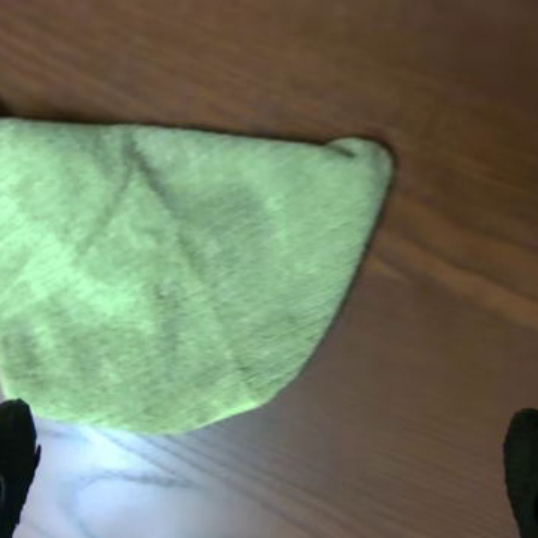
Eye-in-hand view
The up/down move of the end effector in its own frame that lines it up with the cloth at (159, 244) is 43mm down.
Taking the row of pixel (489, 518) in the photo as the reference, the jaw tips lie above it.
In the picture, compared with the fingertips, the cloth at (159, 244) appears higher.
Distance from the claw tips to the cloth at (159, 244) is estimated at 228mm.
